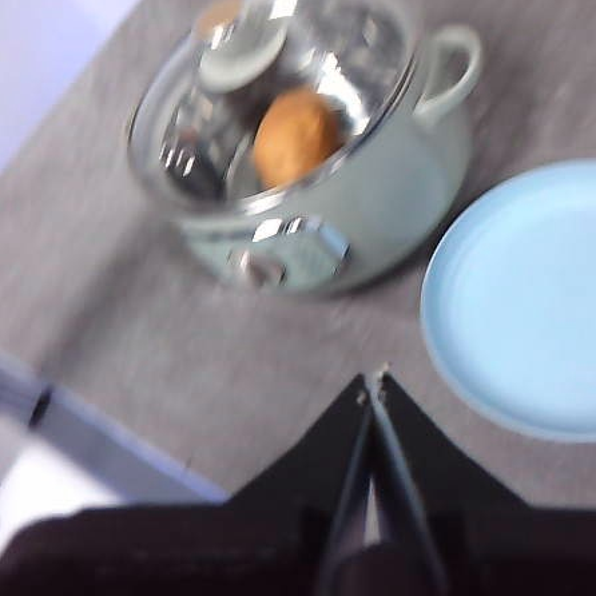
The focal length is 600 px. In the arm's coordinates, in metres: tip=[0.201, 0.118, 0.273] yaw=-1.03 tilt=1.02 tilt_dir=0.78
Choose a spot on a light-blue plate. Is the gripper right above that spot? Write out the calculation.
Light-blue plate: at (589, 294)
Where the gripper would land: (535, 575)
Gap right in the picture ≈ 0.060 m
Gap up in the picture ≈ 0.164 m
Picture right, in the arm's axes = (cos(yaw), sin(yaw)) = (cos(-1.03), sin(-1.03)) = (0.515, -0.857)
Picture up, in the arm's axes = (-sin(yaw), cos(yaw)) = (0.857, 0.515)
Move = gap right × picture right + gap up × picture up = 0.060 × (0.515, -0.857) + 0.164 × (0.857, 0.515) = (0.171, 0.033) m
Target = tip + move = (0.201, 0.118) + (0.171, 0.033) = (0.372, 0.151) m
Length of the move = √(0.171² + 0.033²) = 0.174 m
Lined up (within 0.02 m)? 0.174 ≥ 0.02, so no
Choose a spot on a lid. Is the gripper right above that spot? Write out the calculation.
Lid: at (328, 28)
Where the gripper would land: (535, 575)
Gap right in the picture ≈ -0.094 m
Gap up in the picture ≈ 0.385 m
Picture right, in the arm's axes = (cos(yaw), sin(yaw)) = (cos(-1.03), sin(-1.03)) = (0.515, -0.857)
Picture up, in the arm's axes = (-sin(yaw), cos(yaw)) = (0.857, 0.515)
Move = gap right × picture right + gap up × picture up = -0.094 × (0.515, -0.857) + 0.385 × (0.857, 0.515) = (0.282, 0.279) m
Target = tip + move = (0.201, 0.118) + (0.282, 0.279) = (0.483, 0.397) m
Length of the move = √(0.282² + 0.279²) = 0.397 m
Lined up (within 0.02 m)? 0.397 ≥ 0.02, so no
